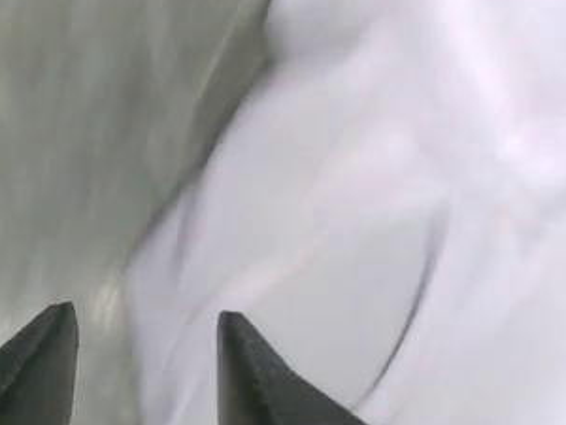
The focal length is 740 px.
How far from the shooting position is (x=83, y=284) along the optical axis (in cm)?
30.5

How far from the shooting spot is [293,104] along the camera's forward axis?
323 mm

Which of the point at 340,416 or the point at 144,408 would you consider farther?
the point at 144,408

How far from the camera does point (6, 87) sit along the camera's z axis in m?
0.279

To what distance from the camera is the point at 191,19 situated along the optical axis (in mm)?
301

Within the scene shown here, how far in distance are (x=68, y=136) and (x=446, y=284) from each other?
7.51 inches

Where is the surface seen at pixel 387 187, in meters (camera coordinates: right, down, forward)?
(0.046, -0.011, 0.346)

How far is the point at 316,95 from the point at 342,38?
0.086 ft

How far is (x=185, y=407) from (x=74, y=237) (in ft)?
0.305

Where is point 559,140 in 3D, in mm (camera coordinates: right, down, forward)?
(117, -30, 338)

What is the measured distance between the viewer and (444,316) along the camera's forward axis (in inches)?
14.52

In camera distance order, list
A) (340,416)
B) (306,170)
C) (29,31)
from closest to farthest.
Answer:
(340,416), (29,31), (306,170)

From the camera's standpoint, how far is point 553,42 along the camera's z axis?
1.138 ft

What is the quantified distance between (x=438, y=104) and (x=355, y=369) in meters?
0.128

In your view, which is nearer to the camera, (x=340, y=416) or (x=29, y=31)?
(x=340, y=416)

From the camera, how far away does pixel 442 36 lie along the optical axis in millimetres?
341

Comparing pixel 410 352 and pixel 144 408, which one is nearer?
pixel 144 408

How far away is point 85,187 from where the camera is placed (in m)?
0.298

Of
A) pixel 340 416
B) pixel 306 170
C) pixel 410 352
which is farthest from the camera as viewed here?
pixel 410 352

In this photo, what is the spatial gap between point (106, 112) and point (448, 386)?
0.703 feet

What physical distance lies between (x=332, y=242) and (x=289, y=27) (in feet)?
0.317

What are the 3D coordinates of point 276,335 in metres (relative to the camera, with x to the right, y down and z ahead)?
(-0.004, 0.056, 0.341)

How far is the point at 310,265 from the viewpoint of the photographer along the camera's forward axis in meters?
0.340
